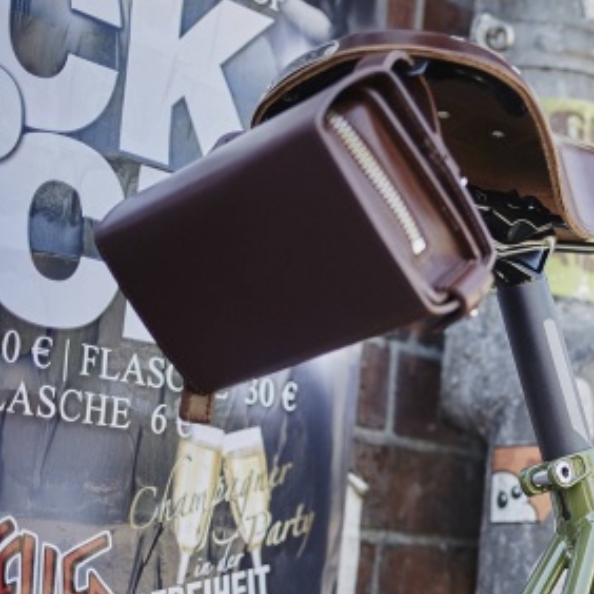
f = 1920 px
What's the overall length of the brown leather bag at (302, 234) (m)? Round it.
0.18m
